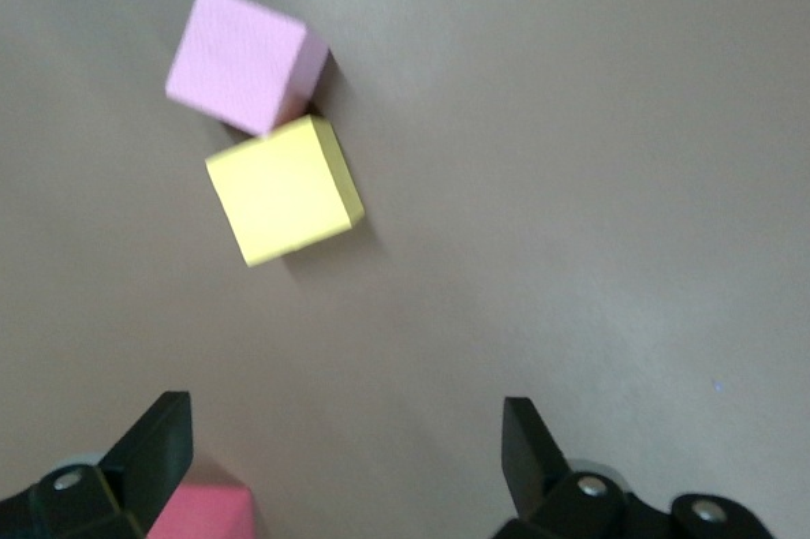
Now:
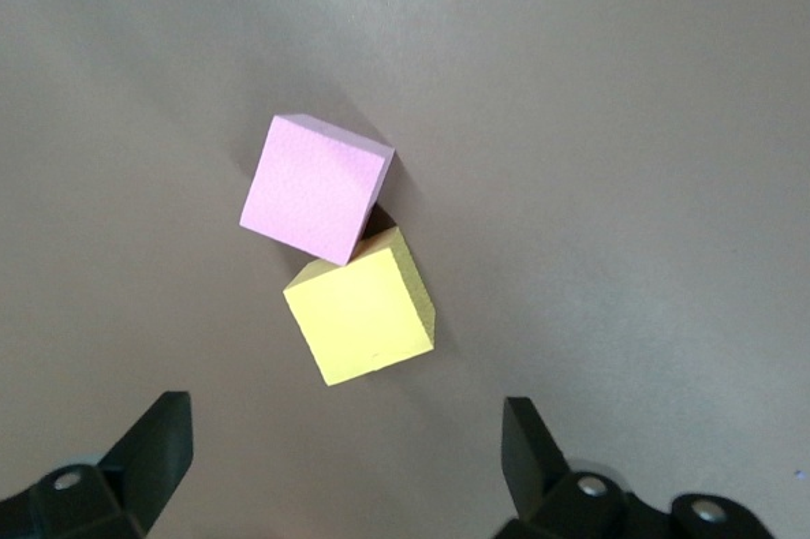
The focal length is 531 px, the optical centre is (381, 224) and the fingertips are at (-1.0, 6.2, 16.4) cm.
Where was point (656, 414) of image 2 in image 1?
[581, 322]
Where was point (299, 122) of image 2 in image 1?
out of view
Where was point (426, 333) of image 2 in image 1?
[347, 213]
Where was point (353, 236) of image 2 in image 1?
[273, 103]
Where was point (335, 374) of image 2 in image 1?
[254, 250]
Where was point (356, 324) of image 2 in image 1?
[277, 199]
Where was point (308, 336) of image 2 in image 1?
[228, 210]
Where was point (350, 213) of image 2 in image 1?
[272, 80]
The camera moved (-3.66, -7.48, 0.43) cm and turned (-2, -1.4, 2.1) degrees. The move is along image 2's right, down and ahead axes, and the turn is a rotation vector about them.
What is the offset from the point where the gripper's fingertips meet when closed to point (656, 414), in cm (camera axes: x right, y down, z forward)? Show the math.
Same point in image 1: (581, 322)
Lens distortion: small
With the camera's turn undone = (581, 322) rotated by (2, 1.4, -2.1) degrees = (598, 296)
Disparity in y = 296 - 414 = -118 px
Pixels from centre = 296 - 224 = 72 px
Depth = (focal length · move down - pixels from centre · move ahead) / disparity = (531 · (-7.48) - 72 · 0.43) / (-118) = (-3971.88 - 30.96) / (-118) = -4002.84 / (-118) = 33.9 cm
Right of the camera ≈ 17.8 cm
Down from the camera ≈ 12.3 cm
From the fingertips = (right, down, depth) - fingertips = (17.8, 12.3, 33.9) - (-1.0, 6.2, 16.4) = (18.8, 6.1, 17.5) cm
If I closed now, would that point be between the fingertips? no
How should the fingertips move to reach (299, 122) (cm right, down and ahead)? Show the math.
Same point in image 1: out of view, so can't triangulate
Estimated depth ≈ 27.6 cm
Right of the camera = (x - centre x) · depth / focal length = (299 - 381) · 27.6 / 531 = -4.3 cm
Down from the camera = (y - centre y) · depth / focal length = (122 - 224) · 27.6 / 531 = -5.3 cm
From the fingertips = (right, down, depth) - fingertips = (-4.3, -5.3, 27.6) - (-1.0, 6.2, 16.4) = (-3.3, -11.5, 11.2) cm
If I closed now, would that point be between the fingertips? no
